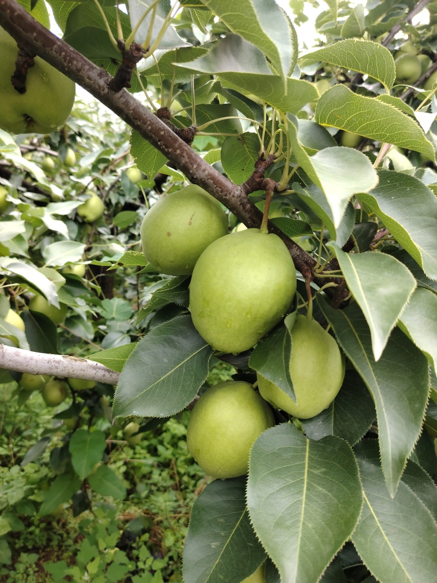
Measured end to end, the green leaf seen at (385,385) is approximately 4 inches.
The real-world length of the small twig seen at (125,66) comes to approximately 1 inch.
